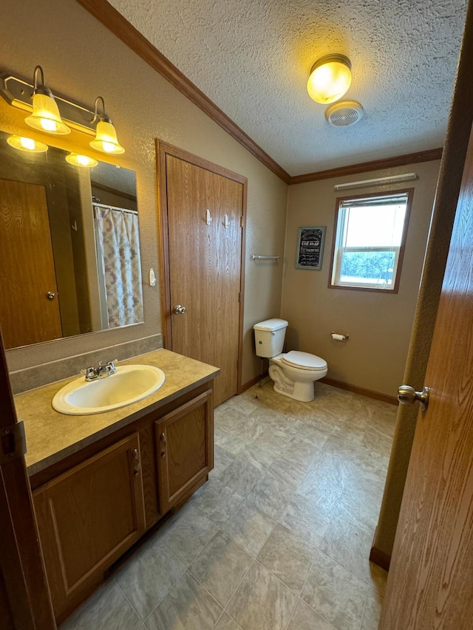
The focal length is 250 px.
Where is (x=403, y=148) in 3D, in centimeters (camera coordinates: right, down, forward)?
(142, -143, 216)

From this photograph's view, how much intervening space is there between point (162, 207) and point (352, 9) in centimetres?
130

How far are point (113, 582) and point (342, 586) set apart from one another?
3.34 feet

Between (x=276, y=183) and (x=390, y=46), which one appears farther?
(x=276, y=183)

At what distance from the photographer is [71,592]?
3.14 feet

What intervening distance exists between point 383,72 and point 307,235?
1.52 meters

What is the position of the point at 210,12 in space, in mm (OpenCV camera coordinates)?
(-123, -1412, 1184)

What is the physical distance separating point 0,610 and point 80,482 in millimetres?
448

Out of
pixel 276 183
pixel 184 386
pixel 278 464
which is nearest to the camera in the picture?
pixel 184 386

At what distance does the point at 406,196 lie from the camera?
7.63ft

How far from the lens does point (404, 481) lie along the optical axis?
1.12m

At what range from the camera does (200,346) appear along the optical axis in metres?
2.12

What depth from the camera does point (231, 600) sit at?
1.07m

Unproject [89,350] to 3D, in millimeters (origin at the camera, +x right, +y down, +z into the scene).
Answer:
(-809, 195, 1390)

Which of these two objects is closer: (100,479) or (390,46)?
(100,479)

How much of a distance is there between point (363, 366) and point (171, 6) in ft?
9.92

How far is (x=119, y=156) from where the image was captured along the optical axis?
140 cm

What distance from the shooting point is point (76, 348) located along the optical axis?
1.34 m

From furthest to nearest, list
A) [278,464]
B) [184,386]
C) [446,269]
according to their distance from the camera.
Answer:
[278,464] → [184,386] → [446,269]

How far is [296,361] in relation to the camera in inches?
100

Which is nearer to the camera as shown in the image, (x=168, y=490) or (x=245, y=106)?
(x=168, y=490)

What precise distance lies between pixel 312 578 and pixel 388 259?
2.48m

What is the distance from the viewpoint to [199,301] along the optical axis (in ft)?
6.70
